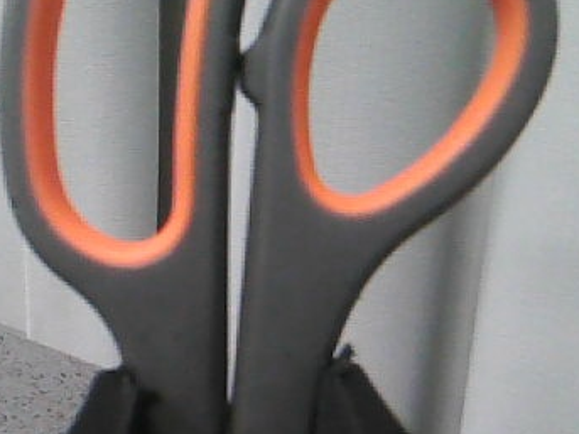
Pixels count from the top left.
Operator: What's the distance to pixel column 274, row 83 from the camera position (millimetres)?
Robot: Looks like 124 millimetres.
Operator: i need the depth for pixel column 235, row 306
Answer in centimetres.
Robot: 38.5 centimetres.
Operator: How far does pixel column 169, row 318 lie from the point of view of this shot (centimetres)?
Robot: Estimated at 12.0 centimetres.
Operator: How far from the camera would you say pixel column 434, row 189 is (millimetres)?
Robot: Roughly 133 millimetres.
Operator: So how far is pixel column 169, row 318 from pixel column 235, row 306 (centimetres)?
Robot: approx 26.7 centimetres
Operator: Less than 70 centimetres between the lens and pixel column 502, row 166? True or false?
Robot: True
